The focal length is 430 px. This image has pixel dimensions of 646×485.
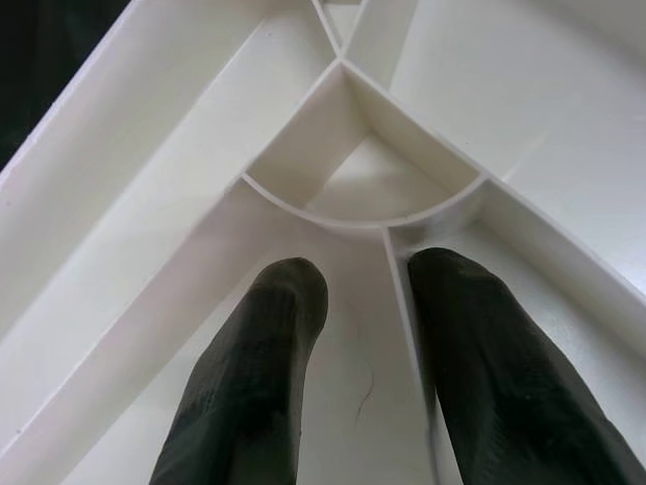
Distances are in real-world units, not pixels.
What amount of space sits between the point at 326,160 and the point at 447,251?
47 mm

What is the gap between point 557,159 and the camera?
101 mm

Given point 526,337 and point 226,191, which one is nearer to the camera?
point 526,337

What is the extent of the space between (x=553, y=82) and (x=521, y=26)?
1.8cm

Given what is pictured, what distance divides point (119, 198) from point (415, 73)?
0.105 m

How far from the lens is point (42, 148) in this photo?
12.2cm

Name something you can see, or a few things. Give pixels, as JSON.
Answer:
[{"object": "thin rib", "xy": [406, 336]}]

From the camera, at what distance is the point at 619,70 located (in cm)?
10.3

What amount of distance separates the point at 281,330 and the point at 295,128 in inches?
2.21

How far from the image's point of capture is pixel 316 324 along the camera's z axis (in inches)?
3.29

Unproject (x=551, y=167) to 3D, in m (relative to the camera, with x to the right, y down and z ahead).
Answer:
(0.055, -0.018, 0.101)

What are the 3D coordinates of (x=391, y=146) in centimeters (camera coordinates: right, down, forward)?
(1.9, -2.7, 11.9)

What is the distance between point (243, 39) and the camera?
136 mm

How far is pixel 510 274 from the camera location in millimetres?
104

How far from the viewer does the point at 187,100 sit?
140 millimetres

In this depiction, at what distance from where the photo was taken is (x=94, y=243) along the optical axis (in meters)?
0.146

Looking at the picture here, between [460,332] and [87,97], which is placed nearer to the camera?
[460,332]
